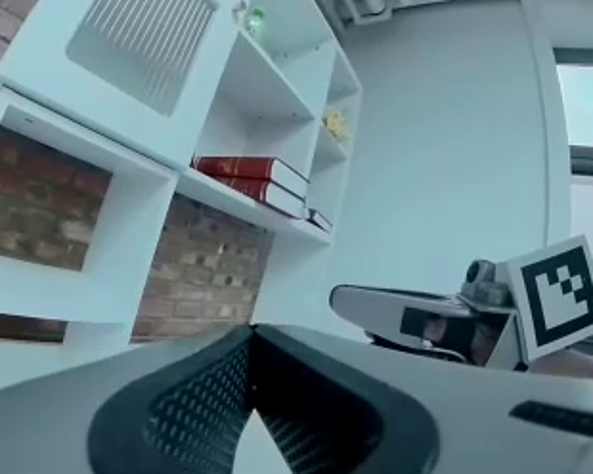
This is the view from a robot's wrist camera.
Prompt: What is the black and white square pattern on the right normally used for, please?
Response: Visual tracking by cameras

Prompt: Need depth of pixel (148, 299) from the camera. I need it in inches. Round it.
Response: 30

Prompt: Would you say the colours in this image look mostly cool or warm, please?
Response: Cool

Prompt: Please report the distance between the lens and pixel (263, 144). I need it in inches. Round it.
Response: 34

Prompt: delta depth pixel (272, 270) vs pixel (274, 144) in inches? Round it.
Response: 12

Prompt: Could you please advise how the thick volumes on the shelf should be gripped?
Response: Firmly, by both covers

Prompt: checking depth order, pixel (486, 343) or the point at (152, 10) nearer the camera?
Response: pixel (486, 343)

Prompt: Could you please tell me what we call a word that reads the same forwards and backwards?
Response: A palindrome

